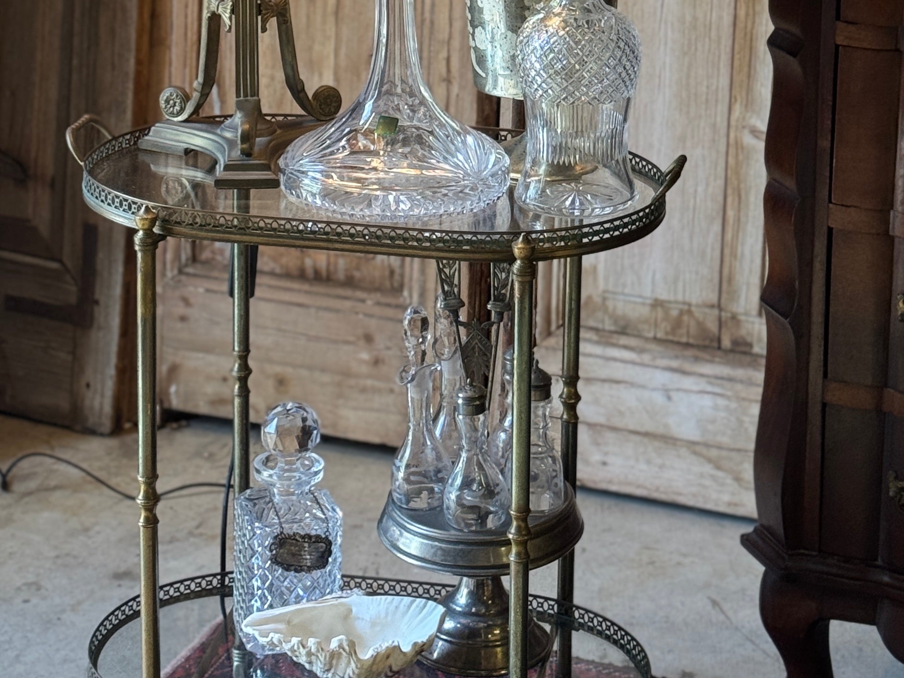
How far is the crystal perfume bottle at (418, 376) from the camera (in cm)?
225.6
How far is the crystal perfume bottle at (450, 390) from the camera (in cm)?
224.2
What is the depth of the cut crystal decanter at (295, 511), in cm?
228.5
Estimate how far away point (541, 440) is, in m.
2.258
